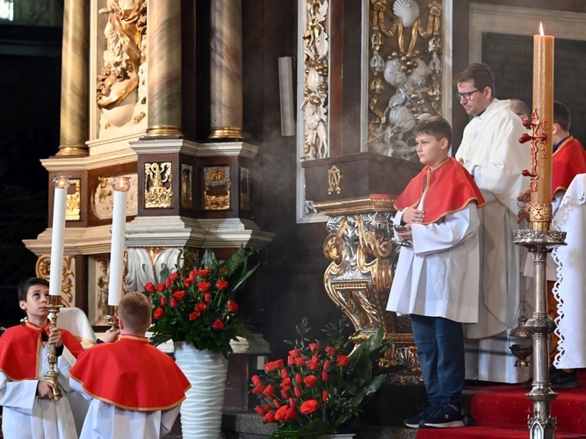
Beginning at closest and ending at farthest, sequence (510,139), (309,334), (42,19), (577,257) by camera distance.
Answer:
1. (577,257)
2. (510,139)
3. (309,334)
4. (42,19)

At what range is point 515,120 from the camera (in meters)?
9.47

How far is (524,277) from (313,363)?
141cm

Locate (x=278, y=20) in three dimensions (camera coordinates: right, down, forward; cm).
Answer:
(-10, -144, 1233)

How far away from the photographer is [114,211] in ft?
24.2

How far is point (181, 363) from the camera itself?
1000 cm

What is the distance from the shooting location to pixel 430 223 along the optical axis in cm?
855

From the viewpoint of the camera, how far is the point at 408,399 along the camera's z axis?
30.2ft

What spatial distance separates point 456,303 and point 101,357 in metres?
1.81

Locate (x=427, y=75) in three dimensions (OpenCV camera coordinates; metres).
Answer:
(0.89, -0.95, 11.24)

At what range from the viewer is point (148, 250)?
11.4m

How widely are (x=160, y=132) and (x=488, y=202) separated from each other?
3122 mm

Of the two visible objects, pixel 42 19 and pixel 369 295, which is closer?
pixel 369 295

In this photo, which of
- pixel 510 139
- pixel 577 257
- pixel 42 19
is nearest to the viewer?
pixel 577 257

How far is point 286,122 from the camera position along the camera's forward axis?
1207 cm

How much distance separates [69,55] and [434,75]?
335 cm

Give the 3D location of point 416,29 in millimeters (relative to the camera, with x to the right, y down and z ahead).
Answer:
(815, -1252, 11215)

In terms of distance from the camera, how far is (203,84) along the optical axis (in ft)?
40.1

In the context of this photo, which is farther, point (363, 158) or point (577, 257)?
point (363, 158)

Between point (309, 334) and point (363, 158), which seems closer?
point (363, 158)

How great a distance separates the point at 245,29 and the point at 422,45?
1.65 metres

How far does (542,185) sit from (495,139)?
399 cm

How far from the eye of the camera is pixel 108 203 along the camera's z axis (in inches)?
501
